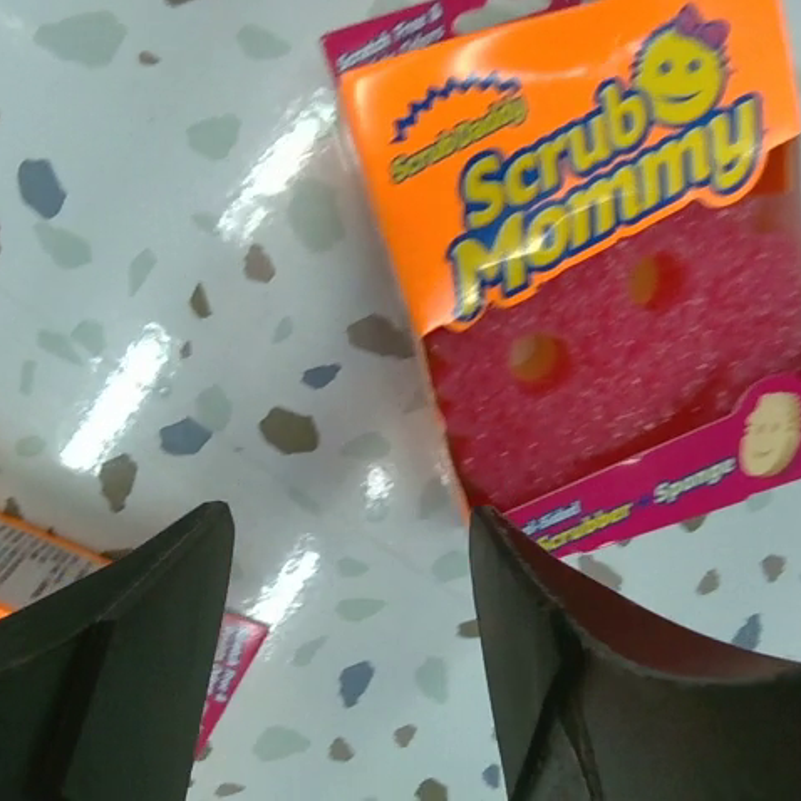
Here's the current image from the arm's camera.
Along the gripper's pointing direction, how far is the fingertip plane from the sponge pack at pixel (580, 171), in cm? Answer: 6.1 centimetres.
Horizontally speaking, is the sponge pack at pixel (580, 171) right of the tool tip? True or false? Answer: True.
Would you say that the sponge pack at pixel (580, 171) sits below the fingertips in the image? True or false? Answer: False.
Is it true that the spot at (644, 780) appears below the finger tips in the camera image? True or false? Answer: True.
